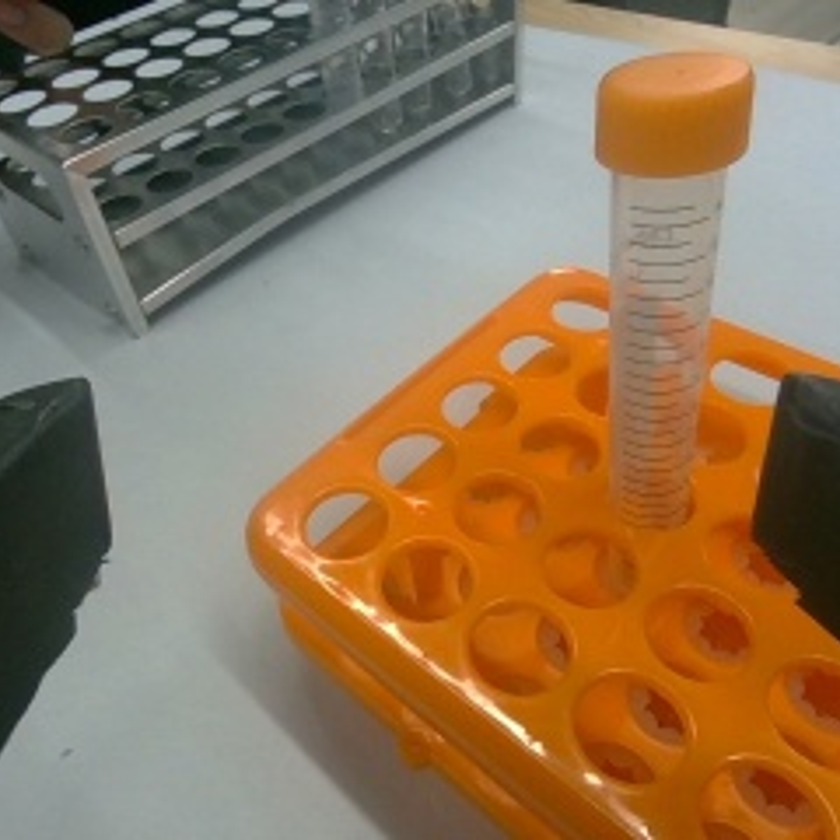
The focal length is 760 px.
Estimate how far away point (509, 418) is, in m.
0.183
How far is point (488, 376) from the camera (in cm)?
18.6
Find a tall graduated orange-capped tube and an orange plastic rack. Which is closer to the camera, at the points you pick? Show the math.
Tall graduated orange-capped tube: pixel (680, 96), depth ≈ 10.1 cm
Orange plastic rack: pixel (593, 663), depth ≈ 13.2 cm
Depths: 10.1 < 13.2
Answer: tall graduated orange-capped tube
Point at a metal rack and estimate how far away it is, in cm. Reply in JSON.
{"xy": [215, 148], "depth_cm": 30.4}
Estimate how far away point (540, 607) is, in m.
0.141
